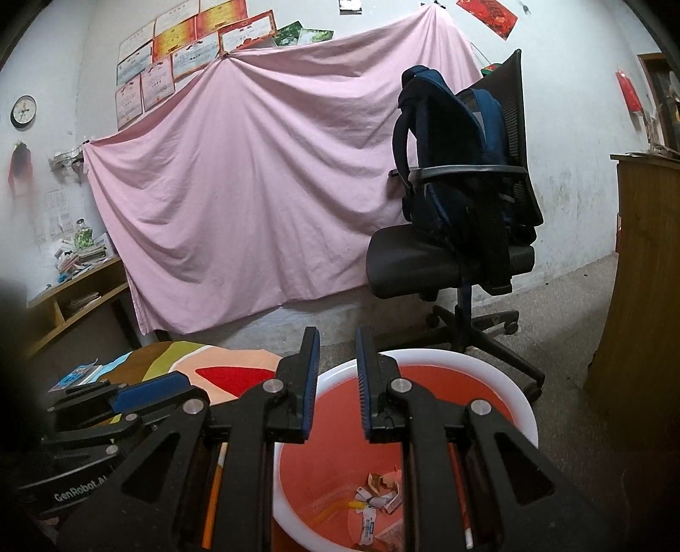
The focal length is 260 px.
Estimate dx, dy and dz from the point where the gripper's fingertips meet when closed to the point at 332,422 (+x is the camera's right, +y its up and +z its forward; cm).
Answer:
(-0.5, -16.1, 17.1)

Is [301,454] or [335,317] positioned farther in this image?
[335,317]

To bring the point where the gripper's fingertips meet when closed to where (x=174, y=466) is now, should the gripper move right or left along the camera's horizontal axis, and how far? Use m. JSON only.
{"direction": "left", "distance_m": 0.042}

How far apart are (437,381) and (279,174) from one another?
915mm

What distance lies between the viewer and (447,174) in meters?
0.374

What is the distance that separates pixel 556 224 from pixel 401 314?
102.6 cm

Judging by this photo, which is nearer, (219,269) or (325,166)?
(325,166)

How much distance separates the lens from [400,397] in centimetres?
7.2

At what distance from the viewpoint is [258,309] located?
45.01 inches

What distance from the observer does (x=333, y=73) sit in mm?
836

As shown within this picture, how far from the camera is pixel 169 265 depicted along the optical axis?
102.6cm

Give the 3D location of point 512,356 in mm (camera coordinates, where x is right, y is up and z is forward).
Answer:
(552, -266, 644)

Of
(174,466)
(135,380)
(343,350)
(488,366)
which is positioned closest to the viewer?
(174,466)

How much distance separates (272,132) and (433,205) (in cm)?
71.8

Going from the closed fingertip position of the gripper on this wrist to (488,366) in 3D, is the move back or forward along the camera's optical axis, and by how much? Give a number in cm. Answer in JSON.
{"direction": "forward", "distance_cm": 12.6}

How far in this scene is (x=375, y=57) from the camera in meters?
0.801

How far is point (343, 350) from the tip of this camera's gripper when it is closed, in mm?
1094

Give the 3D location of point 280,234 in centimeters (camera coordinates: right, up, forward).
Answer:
(-22.2, 14.5, 103.2)

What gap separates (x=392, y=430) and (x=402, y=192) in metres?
0.988

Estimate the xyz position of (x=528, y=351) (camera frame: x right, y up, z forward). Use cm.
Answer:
(76.0, -31.9, 78.3)

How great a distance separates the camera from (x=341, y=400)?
31.1cm

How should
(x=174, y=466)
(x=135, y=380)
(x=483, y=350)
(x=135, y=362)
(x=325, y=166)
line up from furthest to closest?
1. (x=325, y=166)
2. (x=483, y=350)
3. (x=135, y=362)
4. (x=135, y=380)
5. (x=174, y=466)

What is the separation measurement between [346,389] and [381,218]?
77.8 cm

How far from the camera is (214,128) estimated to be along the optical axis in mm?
894

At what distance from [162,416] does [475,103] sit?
0.739 meters

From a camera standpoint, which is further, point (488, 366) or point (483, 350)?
point (483, 350)

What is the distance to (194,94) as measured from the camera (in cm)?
82.8
